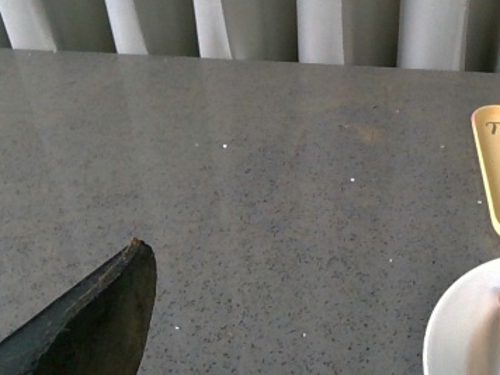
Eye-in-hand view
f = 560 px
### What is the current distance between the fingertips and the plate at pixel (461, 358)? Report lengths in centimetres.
Approximately 27 cm.

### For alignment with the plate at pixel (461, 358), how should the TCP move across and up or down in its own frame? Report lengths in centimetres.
7 cm to the right; 21 cm down.

